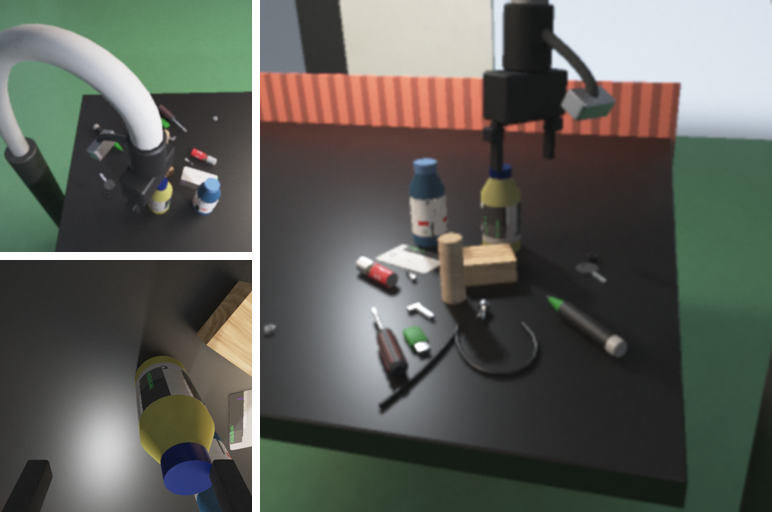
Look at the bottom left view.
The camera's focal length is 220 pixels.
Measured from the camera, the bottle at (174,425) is 0.133 m away.
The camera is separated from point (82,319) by 0.190 m.
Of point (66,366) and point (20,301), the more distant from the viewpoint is point (66,366).
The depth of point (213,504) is 0.187 m.
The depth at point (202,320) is 0.191 m.
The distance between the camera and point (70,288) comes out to 0.177 m.
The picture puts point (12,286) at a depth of 0.176 m.
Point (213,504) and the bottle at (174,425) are 0.105 m apart.
